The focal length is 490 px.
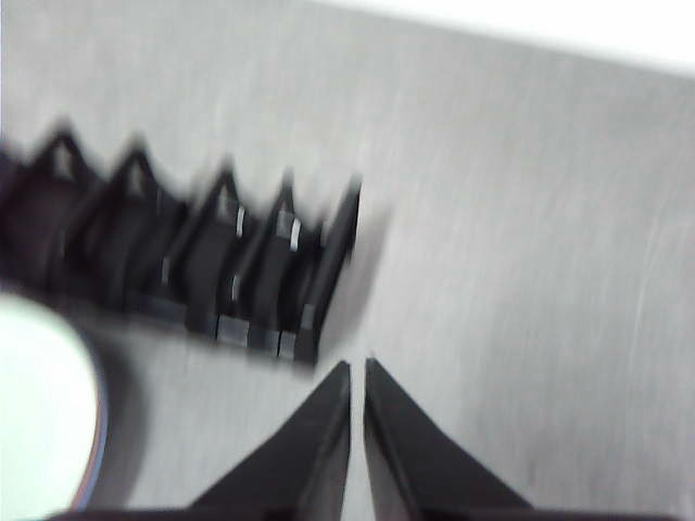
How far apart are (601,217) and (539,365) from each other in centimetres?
18.2

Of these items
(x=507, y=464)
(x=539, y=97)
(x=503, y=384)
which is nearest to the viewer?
(x=507, y=464)

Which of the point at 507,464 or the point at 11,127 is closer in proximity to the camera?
the point at 507,464

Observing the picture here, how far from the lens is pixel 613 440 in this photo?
0.34 m

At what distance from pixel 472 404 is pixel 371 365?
255 millimetres

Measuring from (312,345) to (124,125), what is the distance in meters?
0.34

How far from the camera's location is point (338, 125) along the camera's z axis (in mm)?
529

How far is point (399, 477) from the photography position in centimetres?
7.5

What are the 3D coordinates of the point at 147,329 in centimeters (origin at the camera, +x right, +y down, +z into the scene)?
(-15.7, 5.3, 36.9)

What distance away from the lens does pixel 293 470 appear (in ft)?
0.24

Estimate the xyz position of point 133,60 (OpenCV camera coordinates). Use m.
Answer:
(-0.259, -0.231, 0.572)

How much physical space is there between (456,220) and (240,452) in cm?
27.1

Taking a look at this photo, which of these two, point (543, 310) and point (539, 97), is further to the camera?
point (539, 97)

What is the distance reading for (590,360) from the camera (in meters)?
0.38

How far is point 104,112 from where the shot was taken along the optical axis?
1.689 feet

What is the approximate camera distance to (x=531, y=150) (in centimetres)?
52.4

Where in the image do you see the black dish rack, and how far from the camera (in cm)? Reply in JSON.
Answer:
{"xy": [184, 261], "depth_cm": 32.6}

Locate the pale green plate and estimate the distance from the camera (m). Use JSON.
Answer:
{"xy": [38, 424], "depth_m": 0.317}

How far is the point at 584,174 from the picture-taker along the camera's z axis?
50.7 centimetres
